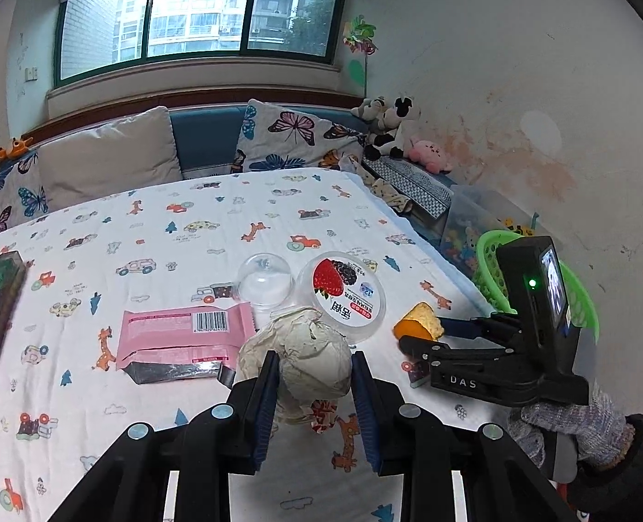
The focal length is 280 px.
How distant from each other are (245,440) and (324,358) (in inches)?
2.04

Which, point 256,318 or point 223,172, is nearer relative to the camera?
point 256,318

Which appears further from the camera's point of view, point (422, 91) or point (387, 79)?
point (387, 79)

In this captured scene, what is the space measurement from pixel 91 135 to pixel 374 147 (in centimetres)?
126.7

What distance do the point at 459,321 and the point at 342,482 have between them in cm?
19.0

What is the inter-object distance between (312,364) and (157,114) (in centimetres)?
116.9

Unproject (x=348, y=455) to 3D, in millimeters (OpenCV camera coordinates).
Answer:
(21, 141, 171)

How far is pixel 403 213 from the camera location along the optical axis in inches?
46.61

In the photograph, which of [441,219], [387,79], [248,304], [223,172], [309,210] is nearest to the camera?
[248,304]

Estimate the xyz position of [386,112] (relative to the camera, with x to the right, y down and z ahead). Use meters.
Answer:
(0.327, -0.751, 1.258)

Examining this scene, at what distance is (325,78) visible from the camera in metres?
1.774

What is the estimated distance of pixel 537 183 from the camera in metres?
0.826

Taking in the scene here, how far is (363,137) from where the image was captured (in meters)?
1.319

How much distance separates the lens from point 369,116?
4.359ft

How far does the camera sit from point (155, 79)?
4.116 feet

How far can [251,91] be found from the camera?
4.247 feet

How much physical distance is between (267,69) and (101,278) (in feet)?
6.084

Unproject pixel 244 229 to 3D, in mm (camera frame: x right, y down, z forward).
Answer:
(-107, -46, 384)

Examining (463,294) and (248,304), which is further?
(463,294)

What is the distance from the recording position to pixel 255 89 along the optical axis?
129.8cm

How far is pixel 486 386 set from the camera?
15.1 cm

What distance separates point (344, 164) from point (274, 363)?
1.180m

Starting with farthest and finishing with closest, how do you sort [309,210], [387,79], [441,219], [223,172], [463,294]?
[387,79]
[223,172]
[441,219]
[309,210]
[463,294]
